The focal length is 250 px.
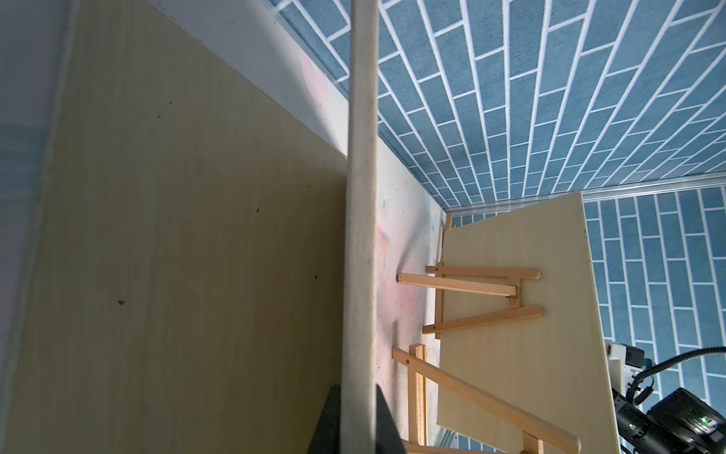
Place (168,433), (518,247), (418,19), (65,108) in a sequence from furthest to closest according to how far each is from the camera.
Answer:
(518,247)
(418,19)
(168,433)
(65,108)

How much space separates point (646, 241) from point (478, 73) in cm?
82.0

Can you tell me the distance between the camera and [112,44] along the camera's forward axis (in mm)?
155

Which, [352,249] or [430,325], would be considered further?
[430,325]

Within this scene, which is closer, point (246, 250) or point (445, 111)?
point (246, 250)

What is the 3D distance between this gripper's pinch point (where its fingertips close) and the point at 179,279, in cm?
15.0

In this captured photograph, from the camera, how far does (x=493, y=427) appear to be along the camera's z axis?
487 millimetres

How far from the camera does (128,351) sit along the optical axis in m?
0.152

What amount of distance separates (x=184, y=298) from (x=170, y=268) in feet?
0.072

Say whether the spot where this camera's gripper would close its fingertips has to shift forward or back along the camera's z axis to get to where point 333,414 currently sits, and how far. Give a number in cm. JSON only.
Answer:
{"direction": "back", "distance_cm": 1.9}

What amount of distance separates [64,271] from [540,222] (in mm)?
657

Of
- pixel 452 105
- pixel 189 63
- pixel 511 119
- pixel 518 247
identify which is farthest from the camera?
pixel 518 247

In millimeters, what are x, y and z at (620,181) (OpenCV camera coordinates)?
(800, -174, 763)

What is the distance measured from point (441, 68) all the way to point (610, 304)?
886 mm

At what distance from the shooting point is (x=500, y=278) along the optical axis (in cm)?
54.5

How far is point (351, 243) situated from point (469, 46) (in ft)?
1.277

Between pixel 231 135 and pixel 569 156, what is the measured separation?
2.450ft

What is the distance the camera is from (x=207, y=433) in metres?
0.188

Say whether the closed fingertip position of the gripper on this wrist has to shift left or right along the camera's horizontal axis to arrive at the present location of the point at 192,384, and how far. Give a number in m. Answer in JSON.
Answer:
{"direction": "left", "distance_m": 0.115}

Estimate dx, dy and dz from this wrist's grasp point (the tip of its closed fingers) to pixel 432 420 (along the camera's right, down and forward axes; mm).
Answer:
(213, 400, 596)

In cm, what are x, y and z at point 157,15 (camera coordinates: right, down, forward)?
(-13.6, -14.8, 17.6)

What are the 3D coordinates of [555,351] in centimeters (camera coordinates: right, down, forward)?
(35.0, 17.6, 44.1)

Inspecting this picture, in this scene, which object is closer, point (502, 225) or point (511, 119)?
point (511, 119)

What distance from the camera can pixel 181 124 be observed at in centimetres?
18.5

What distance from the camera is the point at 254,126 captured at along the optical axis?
238 millimetres

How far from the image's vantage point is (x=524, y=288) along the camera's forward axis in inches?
19.97

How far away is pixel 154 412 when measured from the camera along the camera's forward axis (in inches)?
6.34
